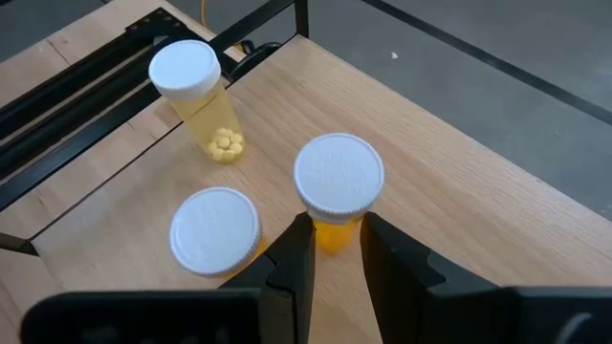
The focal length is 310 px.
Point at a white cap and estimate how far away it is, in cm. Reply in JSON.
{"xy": [338, 170], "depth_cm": 8.6}
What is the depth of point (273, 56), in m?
0.206
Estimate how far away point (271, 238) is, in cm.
15.0
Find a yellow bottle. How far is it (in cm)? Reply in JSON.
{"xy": [184, 67], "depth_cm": 12.0}
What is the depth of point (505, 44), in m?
1.573
